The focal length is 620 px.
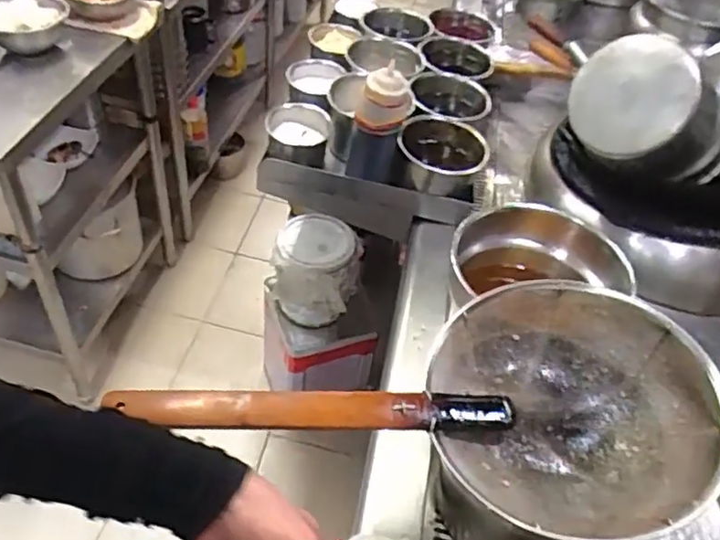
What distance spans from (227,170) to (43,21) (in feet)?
3.45

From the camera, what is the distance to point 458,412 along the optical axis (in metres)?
0.67

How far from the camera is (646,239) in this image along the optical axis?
3.550 feet

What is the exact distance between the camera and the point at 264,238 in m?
2.15

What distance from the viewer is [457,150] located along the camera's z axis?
44.53 inches

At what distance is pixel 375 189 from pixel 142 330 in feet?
3.71

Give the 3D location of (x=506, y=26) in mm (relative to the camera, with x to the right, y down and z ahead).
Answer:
(413, -692, 1819)

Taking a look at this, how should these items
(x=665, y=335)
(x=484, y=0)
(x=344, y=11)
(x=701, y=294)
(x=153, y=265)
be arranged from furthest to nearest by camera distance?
(x=153, y=265)
(x=484, y=0)
(x=344, y=11)
(x=701, y=294)
(x=665, y=335)

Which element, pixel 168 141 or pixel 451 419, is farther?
pixel 168 141

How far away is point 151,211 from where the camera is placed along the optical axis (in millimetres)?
1865

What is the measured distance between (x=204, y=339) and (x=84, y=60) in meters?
0.89

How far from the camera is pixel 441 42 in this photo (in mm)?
1345

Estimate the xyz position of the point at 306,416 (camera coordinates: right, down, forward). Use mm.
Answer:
(-56, 149, 634)

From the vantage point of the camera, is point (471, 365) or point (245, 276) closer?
point (471, 365)

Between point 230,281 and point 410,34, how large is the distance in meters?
1.00

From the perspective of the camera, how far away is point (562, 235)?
0.90 metres

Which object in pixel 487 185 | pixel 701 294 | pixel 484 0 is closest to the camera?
pixel 701 294

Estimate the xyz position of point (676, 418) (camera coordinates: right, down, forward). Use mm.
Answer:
(328, 156, 679)

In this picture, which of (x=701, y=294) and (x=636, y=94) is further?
(x=701, y=294)

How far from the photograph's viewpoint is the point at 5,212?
1.20 m

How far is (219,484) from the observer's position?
1.385 ft

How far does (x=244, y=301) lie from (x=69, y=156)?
0.70 metres

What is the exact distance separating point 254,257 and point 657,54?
1.45 metres
